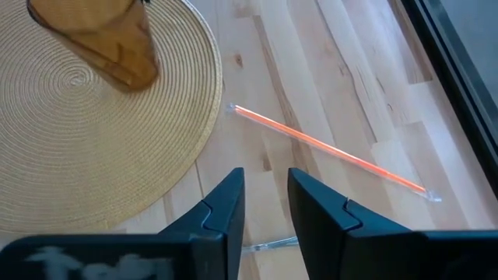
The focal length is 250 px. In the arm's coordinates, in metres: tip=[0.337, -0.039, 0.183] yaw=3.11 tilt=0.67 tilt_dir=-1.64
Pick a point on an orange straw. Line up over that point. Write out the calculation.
Orange straw: at (327, 148)
Spot straight below the gripper: (252, 204)
Error right in the image ~ 0.094 m
Error up in the image ~ 0.069 m
Image right, in the arm's axes = (cos(yaw), sin(yaw)) = (cos(3.11), sin(3.11)) = (-1.000, 0.032)
Image up, in the arm's axes = (-sin(yaw), cos(yaw)) = (-0.032, -1.000)
Move = error right * image right + error up * image up = 0.094 * (-1.000, 0.032) + 0.069 * (-0.032, -1.000) = (-0.096, -0.066) m
New position = tip + move = (0.337, -0.039) + (-0.096, -0.066) = (0.241, -0.105) m
Distance to move = sqrt((-0.096)**2 + (-0.066)**2) = 0.116 m
Lined up before moving (within 0.02 m)? 0.116 >= 0.02, so no
